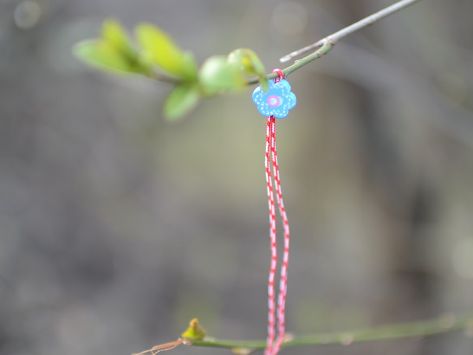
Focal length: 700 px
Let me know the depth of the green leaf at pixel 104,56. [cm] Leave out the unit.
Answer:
27.9
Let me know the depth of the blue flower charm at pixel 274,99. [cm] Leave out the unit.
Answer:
33.3
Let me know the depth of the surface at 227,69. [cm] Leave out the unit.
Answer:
27.1
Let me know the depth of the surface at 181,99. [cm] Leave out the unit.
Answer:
28.7
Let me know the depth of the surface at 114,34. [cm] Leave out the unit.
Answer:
27.6
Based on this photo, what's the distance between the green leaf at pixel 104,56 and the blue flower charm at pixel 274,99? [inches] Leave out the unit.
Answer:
3.5
